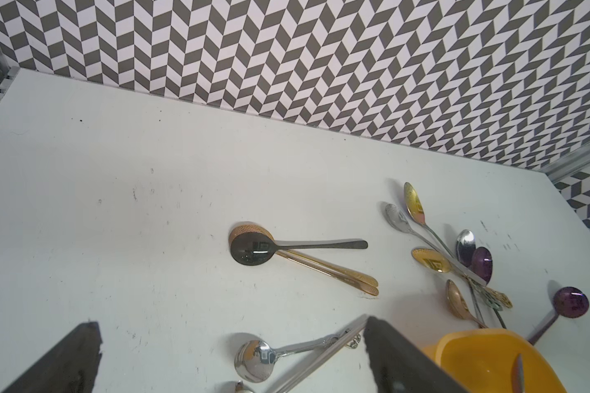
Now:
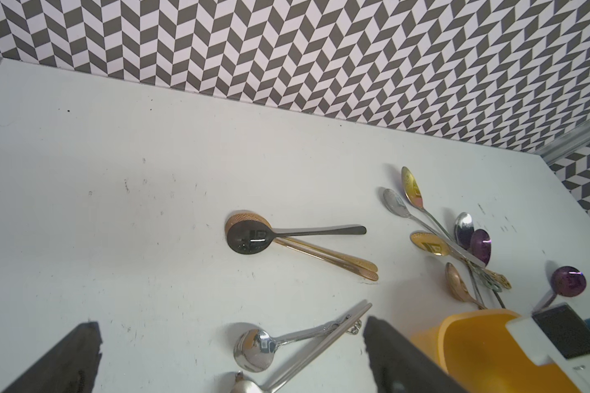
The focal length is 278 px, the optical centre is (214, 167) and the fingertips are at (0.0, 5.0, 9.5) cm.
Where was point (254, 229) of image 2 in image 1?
[257, 241]
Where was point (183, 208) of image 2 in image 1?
[188, 218]
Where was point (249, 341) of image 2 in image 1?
[250, 351]
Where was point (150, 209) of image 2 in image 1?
[157, 218]
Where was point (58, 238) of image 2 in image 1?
[68, 243]
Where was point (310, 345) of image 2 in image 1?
[309, 357]
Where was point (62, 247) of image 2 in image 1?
[71, 253]
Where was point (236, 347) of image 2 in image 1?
[237, 357]
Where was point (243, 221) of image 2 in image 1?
[246, 232]
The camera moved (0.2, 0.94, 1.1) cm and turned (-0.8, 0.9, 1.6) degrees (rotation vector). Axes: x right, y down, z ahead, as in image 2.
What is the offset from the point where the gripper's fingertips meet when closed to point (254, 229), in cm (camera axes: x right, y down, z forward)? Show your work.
In image 1: (257, 241)
Lens distortion: small
With the camera's turn undone = (257, 241) rotated by (0.8, -0.9, -1.6) degrees = (254, 236)
Parallax in y = 236 - 229 = 7 px, too small to triangulate
Estimated depth ≈ 34.8 cm
Right of the camera ≈ 5.0 cm
Down from the camera ≈ 7.3 cm
From the fingertips = (right, down, depth) - fingertips = (5.0, 7.3, 34.8) - (0.0, 5.0, 9.5) = (5.0, 2.3, 25.3) cm
Would closing now pinch that exact spot? no
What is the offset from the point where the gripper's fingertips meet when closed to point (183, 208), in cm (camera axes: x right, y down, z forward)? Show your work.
In image 1: (188, 218)
Lens distortion: small
With the camera's turn undone = (188, 218) rotated by (0.8, -0.9, -1.6) degrees = (185, 215)
Parallax in y = 215 - 208 = 7 px, too small to triangulate
Estimated depth ≈ 35.7 cm
Right of the camera ≈ -4.0 cm
Down from the camera ≈ 5.0 cm
From the fingertips = (right, down, depth) - fingertips = (-4.0, 5.0, 35.7) - (0.0, 5.0, 9.5) = (-4.0, 0.0, 26.2) cm
Would closing now pinch that exact spot? no
